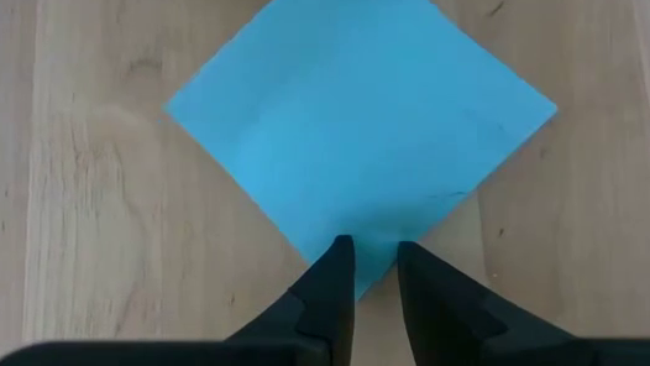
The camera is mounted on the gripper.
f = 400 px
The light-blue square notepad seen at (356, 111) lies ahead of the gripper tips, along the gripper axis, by 1.0 centimetres.
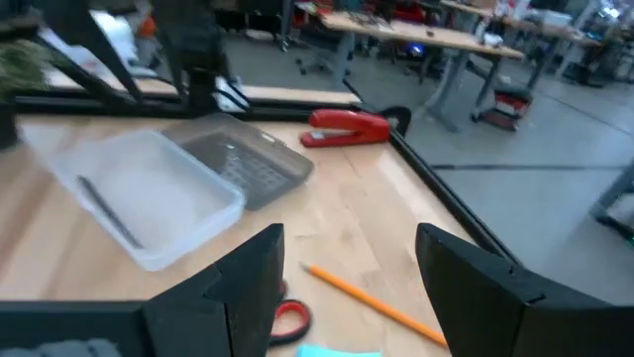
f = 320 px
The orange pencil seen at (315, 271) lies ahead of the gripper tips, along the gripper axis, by 20.0 centimetres.
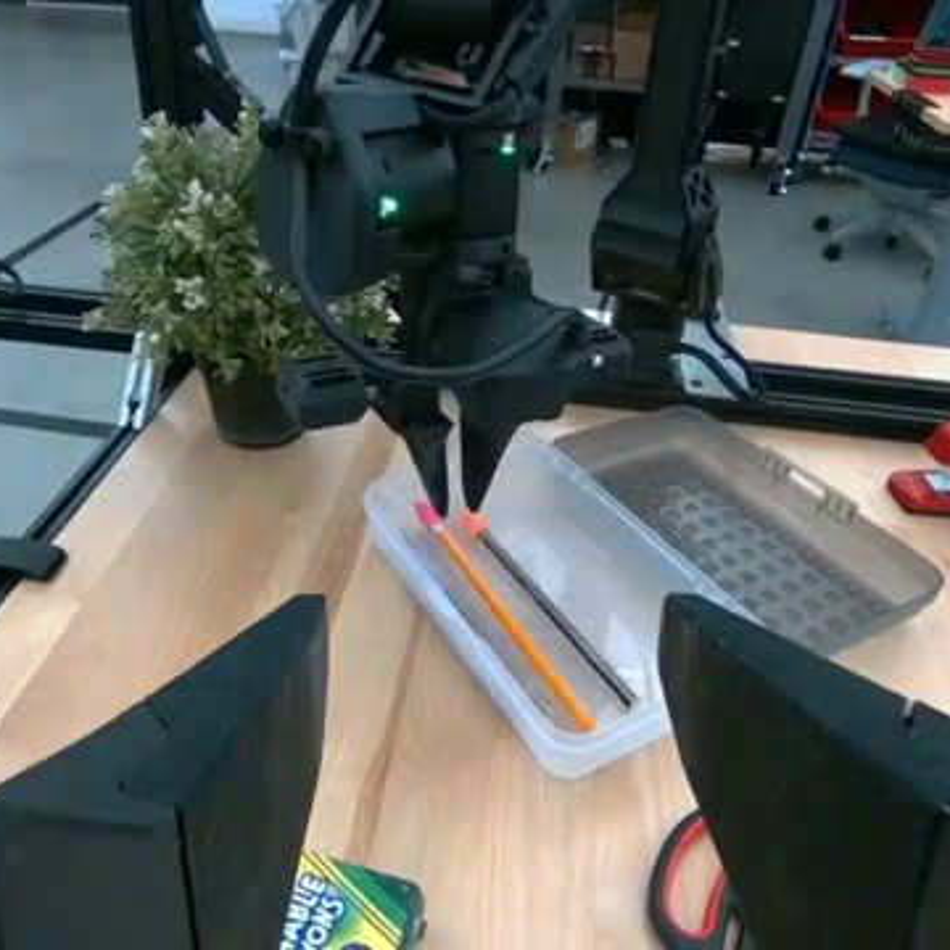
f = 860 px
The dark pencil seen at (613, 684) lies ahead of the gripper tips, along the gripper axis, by 27.1 centimetres.
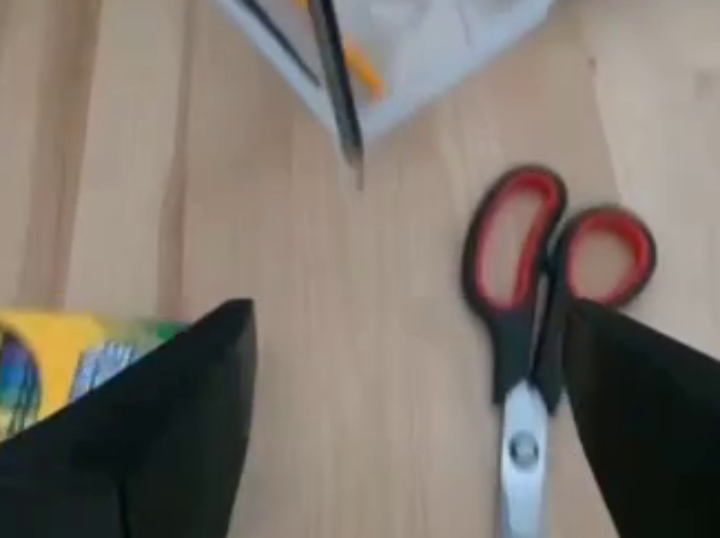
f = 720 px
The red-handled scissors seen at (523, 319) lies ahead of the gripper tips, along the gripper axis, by 14.9 centimetres.
